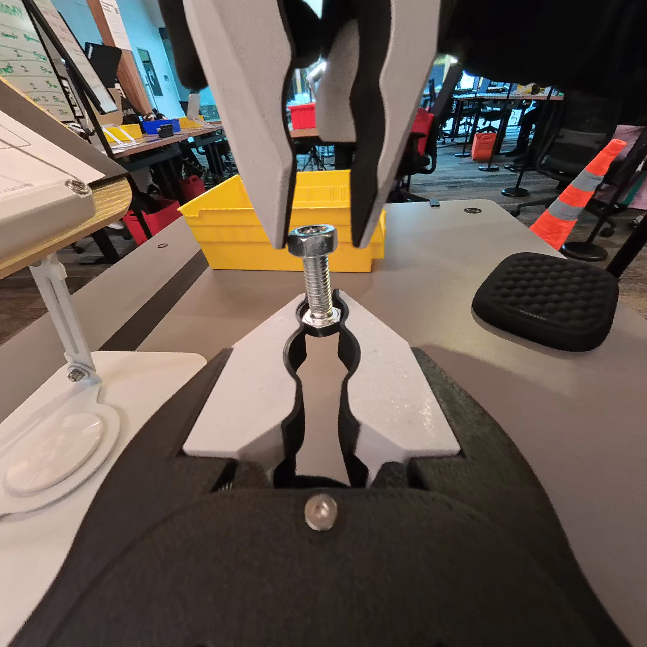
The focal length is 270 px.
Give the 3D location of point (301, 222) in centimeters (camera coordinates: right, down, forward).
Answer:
(-3.0, -13.5, 36.5)

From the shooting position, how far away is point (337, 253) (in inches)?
15.59

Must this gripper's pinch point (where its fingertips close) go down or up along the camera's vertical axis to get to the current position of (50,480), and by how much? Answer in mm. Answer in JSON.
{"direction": "down", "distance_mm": 129}

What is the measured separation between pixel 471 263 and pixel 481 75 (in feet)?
0.840

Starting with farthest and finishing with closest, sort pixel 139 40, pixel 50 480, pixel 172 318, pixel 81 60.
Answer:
pixel 139 40
pixel 81 60
pixel 172 318
pixel 50 480

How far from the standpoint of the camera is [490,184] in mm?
3095

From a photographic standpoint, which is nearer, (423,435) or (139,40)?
(423,435)

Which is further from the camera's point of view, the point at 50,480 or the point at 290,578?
the point at 50,480

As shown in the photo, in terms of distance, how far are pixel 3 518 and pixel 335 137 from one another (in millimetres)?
320

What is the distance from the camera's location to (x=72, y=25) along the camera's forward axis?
12.589 ft

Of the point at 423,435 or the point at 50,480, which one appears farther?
the point at 50,480

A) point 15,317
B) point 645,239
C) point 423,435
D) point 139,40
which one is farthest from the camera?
point 139,40

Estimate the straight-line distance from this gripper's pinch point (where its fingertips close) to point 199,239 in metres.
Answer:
0.342

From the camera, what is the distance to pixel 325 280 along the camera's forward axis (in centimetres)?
10.3

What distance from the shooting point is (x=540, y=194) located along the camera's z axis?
270.0cm

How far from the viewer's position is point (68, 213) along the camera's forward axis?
0.171 m

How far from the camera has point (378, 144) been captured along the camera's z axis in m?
0.089

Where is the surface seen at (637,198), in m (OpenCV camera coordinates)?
(2.257, -0.895, 1.952)

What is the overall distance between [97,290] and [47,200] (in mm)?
339

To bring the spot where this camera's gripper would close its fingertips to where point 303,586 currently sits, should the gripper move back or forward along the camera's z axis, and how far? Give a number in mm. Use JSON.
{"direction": "back", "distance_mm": 111}

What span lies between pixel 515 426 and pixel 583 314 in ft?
0.529

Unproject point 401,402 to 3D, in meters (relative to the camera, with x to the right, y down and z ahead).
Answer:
(0.022, 0.022, 0.075)

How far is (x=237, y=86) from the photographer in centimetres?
7.0

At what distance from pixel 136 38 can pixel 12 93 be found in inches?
288.89

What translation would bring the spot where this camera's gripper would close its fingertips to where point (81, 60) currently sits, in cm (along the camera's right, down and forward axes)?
(-90.5, -96.5, 86.2)

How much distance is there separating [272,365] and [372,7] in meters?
0.114

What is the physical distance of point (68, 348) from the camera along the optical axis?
24.8 centimetres
